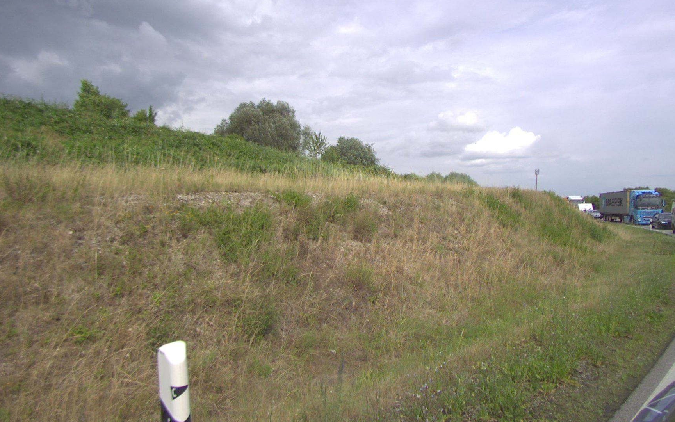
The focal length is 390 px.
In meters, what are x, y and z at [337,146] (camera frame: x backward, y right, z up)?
(-73.71, 0.03, 11.66)

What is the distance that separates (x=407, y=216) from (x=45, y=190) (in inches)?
304

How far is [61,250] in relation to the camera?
515 centimetres

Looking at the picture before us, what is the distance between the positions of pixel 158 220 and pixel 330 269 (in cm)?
294

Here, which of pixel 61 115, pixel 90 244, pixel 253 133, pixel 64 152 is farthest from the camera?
pixel 253 133

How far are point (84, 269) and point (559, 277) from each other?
11.0 metres

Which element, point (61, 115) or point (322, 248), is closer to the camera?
point (322, 248)

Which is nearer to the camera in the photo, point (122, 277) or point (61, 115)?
point (122, 277)

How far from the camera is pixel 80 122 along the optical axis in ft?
59.8

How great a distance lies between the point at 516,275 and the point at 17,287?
9845 mm

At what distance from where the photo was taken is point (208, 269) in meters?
5.73

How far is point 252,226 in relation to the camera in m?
6.77

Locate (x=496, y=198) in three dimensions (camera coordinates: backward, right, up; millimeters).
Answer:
(-18359, 7589, 594)

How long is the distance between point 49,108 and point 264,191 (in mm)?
16232

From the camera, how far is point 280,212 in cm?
779

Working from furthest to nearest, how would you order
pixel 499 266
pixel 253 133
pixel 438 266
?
pixel 253 133, pixel 499 266, pixel 438 266

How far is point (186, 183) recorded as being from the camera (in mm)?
8296

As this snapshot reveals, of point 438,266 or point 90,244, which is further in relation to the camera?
point 438,266

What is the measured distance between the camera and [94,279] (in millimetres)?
4885

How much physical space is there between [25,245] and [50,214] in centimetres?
74

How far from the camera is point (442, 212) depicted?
11559 millimetres

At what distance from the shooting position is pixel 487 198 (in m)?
15.8

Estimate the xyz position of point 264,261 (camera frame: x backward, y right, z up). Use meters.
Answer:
(-6.24, -1.17, -0.78)
